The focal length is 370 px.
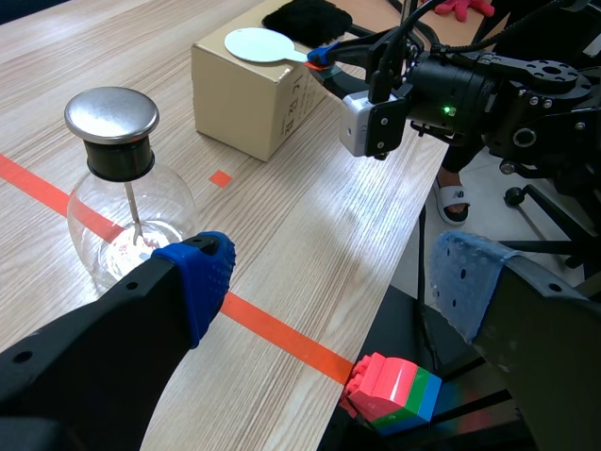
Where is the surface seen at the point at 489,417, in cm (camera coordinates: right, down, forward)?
(9.5, 9.7, 18.3)

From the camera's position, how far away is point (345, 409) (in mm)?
300

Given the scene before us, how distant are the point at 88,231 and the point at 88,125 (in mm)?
78

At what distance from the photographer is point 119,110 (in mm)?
212

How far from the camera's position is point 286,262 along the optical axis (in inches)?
13.74

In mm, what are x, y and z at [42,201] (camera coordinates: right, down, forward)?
(-239, -22, 343)

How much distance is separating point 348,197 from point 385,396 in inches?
8.69

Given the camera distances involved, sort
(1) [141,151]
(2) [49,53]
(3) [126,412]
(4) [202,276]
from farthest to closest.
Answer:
(2) [49,53], (1) [141,151], (4) [202,276], (3) [126,412]

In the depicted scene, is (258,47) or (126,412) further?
(258,47)

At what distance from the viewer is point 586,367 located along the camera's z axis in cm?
6.9

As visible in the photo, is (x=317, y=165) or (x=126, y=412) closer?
(x=126, y=412)

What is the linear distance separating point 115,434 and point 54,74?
50.8cm

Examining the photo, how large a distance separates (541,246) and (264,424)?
4.193 feet

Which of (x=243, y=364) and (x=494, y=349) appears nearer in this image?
(x=494, y=349)

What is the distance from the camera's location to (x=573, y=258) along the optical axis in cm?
128.6

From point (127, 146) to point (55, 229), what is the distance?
0.565 feet

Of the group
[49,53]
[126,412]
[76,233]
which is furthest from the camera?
[49,53]

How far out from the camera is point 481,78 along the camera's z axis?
10.54 inches

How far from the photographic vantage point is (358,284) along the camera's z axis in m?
0.349

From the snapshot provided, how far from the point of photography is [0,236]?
315 millimetres

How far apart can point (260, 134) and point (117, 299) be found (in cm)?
33.3

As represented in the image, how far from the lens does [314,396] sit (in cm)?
28.2

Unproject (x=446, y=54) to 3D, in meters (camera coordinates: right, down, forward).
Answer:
(0.111, -0.130, 0.282)
